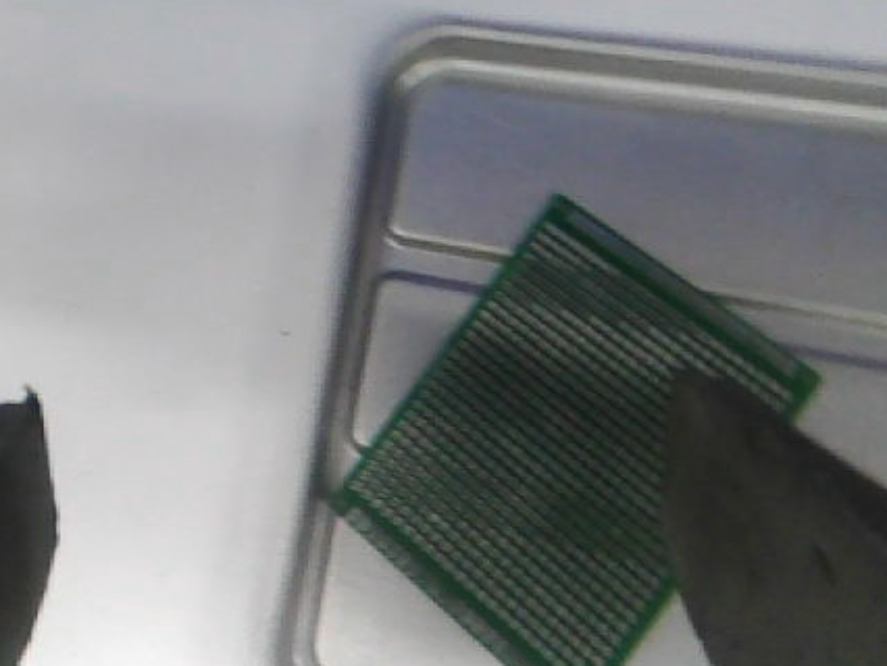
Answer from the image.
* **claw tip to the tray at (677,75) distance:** 132 mm.
